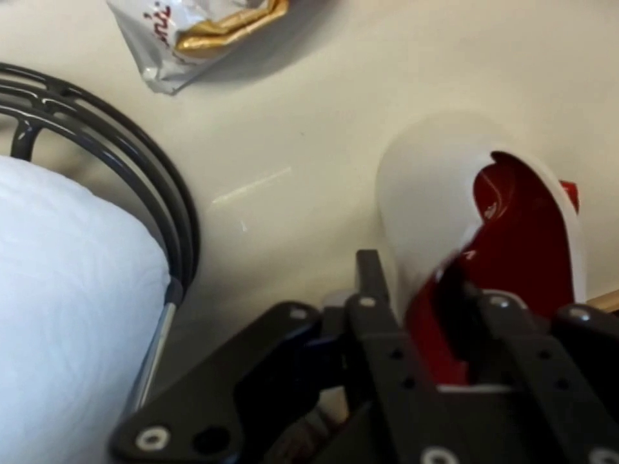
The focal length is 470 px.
Which of these two is further from the camera: pixel [469, 74], pixel [118, 317]? Reply in plain English.
From the camera's viewpoint, the farther of pixel [469, 74] and pixel [118, 317] is pixel [469, 74].
Say the depth of pixel [579, 107]. I need it in m. Reply in plain English.
Pixel [579, 107] has a depth from the camera of 0.227 meters.
How far is pixel [354, 99] from where the picture was taken in m? Reply in plain English.
From the viewpoint of this photo, pixel [354, 99] is 0.222 meters away.
Could you estimate how far pixel [428, 265] is from the camera in m? Reply in plain English.
The depth of pixel [428, 265] is 0.166 meters.
I'd like the distance from the camera to pixel [378, 143]. I need it in m. Reply in plain English.
In this image, the depth of pixel [378, 143] is roughly 0.233 meters.
Say the depth of pixel [298, 188]. I need it in m. Reply in plain English.
The depth at pixel [298, 188] is 0.245 meters.
Distance, pixel [579, 107] to pixel [118, 317] in m? Reply in plain English.
The real-world distance between pixel [579, 107] and pixel [118, 317] is approximately 0.225 meters.
What is the Euclidean distance between pixel [354, 99] and pixel [469, 74] in m? Reply in plain English.
A string stretched from pixel [354, 99] to pixel [469, 74] would measure 0.054 meters.
